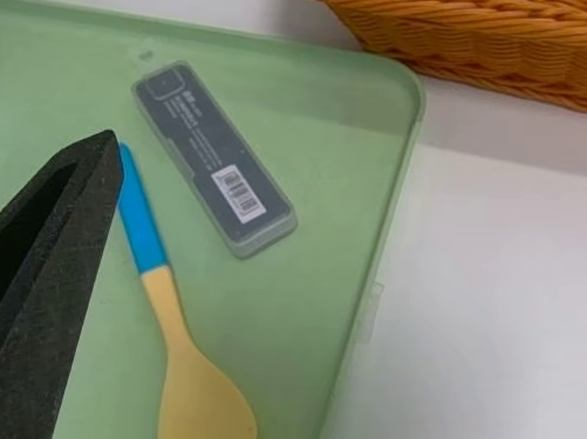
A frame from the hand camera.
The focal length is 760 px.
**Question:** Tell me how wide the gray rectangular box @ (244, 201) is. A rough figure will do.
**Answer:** 3cm

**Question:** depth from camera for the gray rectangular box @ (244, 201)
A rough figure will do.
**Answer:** 37cm

